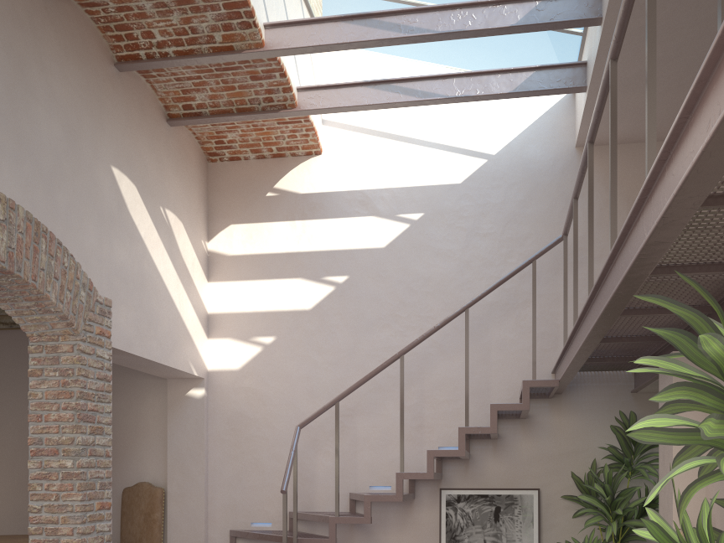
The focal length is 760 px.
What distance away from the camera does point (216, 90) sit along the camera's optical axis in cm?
686

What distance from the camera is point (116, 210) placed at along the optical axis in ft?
19.7

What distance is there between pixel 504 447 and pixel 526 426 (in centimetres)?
28

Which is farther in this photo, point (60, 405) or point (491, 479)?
point (491, 479)

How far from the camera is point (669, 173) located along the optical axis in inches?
94.9

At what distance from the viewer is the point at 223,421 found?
7329mm

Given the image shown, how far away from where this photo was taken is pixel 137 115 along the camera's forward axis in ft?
21.5

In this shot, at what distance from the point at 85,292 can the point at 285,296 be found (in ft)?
7.96

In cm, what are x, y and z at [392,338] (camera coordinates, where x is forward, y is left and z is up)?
(725, -29, -62)

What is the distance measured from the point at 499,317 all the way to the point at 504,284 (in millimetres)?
304

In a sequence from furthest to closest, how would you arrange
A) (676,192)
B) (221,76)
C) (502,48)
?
(502,48)
(221,76)
(676,192)

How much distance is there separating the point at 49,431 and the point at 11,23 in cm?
246

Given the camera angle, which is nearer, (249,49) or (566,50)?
(249,49)

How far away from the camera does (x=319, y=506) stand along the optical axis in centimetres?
694

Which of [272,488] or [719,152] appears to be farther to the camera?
[272,488]

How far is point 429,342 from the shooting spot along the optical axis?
282 inches

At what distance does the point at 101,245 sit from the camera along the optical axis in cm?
573

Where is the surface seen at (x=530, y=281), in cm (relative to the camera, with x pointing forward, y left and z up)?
(715, -154, -10)

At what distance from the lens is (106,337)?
5605mm

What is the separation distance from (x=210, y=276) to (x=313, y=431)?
185 cm

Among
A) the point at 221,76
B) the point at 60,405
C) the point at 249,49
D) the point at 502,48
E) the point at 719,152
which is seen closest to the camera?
the point at 719,152

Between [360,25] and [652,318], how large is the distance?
2.95m

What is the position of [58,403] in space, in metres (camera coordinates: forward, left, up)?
(5.16, 2.08, -0.88)
